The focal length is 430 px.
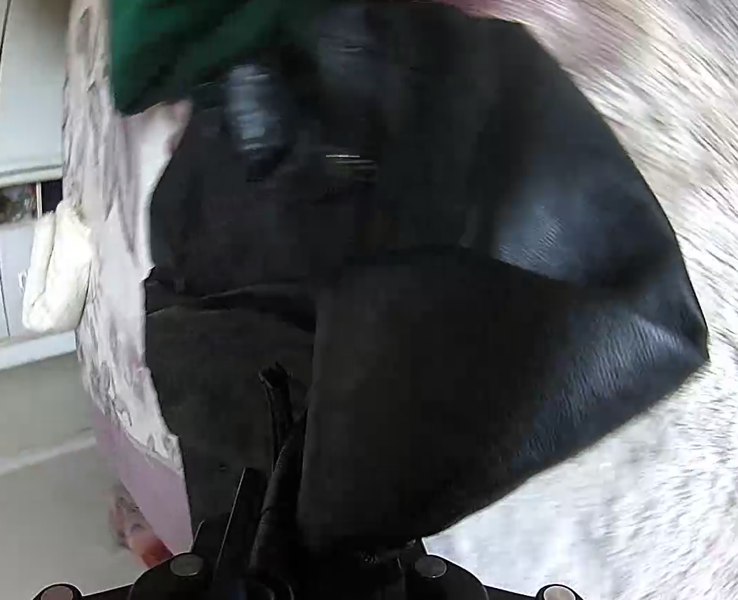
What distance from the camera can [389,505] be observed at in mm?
88

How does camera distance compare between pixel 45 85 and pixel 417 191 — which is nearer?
pixel 417 191

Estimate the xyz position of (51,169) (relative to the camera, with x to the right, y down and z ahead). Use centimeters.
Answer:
(-104.9, -50.4, 115.4)

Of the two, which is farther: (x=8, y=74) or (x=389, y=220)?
(x=8, y=74)

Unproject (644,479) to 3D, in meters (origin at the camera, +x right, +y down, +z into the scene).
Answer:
(0.148, 0.084, 0.178)

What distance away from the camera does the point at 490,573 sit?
22.3 cm

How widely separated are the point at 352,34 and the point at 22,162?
4.722ft

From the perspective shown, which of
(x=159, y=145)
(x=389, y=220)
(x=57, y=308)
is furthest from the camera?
(x=57, y=308)

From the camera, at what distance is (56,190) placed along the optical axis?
1.217m

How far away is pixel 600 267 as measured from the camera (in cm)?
16.5

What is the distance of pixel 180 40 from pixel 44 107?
132.0 centimetres

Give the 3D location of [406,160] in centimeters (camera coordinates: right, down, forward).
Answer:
(2.1, -7.3, 22.1)

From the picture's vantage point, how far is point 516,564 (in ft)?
0.709

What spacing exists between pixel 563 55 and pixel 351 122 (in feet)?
0.414

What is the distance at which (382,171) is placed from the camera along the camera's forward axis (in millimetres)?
232

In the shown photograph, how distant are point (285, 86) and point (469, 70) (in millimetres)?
128

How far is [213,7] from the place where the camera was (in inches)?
10.17

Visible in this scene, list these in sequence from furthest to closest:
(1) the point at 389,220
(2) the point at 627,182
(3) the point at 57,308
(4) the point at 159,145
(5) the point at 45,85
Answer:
(5) the point at 45,85 → (3) the point at 57,308 → (4) the point at 159,145 → (1) the point at 389,220 → (2) the point at 627,182

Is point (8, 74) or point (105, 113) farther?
point (8, 74)

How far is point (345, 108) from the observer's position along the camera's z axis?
239mm

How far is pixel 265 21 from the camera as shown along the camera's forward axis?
25.1cm

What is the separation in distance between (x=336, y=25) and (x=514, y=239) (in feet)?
0.546

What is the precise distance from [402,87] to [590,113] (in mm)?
97
